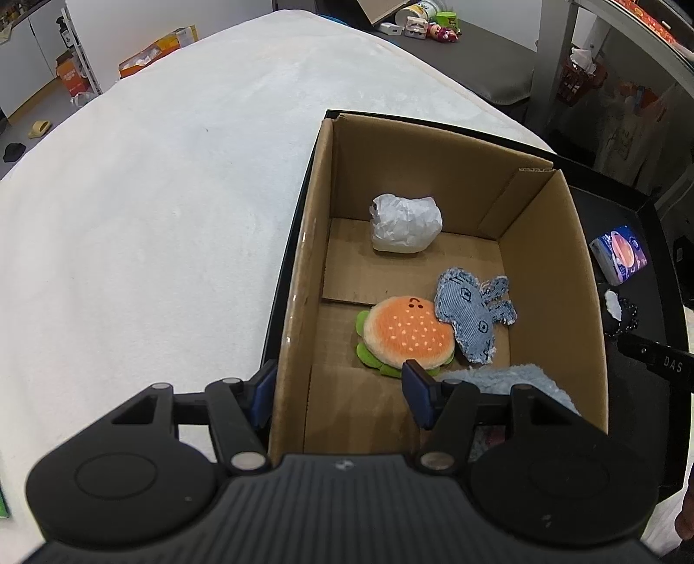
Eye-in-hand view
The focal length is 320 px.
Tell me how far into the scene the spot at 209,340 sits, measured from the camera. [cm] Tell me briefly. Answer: 20.5 centimeters or so.
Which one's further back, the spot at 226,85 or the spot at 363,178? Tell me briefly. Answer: It's the spot at 226,85.
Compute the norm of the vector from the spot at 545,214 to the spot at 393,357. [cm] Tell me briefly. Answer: It comes to 13.1 centimeters.
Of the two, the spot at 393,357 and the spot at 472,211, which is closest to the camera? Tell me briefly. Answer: Should be the spot at 393,357.
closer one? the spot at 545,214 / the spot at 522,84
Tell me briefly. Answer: The spot at 545,214 is the nearer one.
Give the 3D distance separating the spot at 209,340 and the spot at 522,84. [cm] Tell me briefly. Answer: Just about 61.5 centimeters.
